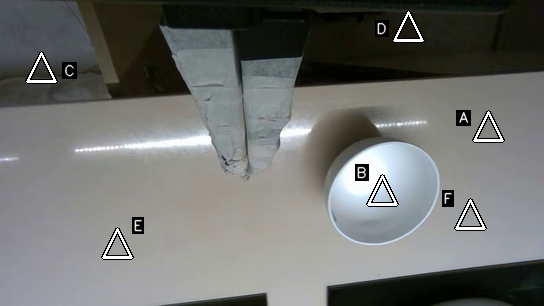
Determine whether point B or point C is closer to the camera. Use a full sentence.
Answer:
In this photo, of point B and point C, the one closer to the camera is point B.
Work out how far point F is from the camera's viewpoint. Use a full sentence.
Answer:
Along the camera's viewing axis, point F is 36.8 centimetres out.
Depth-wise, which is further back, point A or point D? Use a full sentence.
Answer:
Between point A and point D, the greater distance from the camera belongs to point D.
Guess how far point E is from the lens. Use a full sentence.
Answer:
From where the picture was taken, point E is about 34.2 centimetres away.
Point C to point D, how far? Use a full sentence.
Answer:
Measured in 3D, the distance from point C to point D is 149.0 centimetres.
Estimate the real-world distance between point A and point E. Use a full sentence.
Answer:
As the crow flies, point A to point E is 48.0 centimetres.
